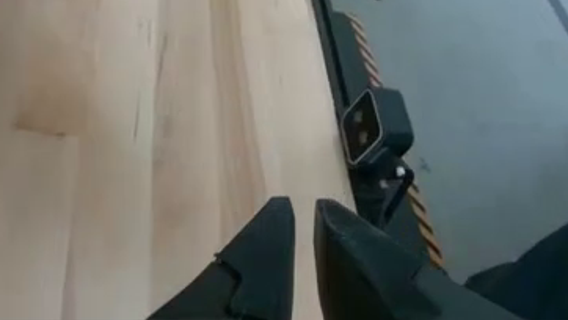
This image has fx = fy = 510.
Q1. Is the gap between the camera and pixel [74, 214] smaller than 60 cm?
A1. Yes

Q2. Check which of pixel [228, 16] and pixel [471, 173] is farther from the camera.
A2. Pixel [471, 173]

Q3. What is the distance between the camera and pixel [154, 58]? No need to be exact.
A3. ~37 cm

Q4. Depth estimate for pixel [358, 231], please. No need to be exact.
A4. ~9 cm

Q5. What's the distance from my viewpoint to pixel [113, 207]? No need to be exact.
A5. ~31 cm

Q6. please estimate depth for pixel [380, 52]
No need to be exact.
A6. ~167 cm

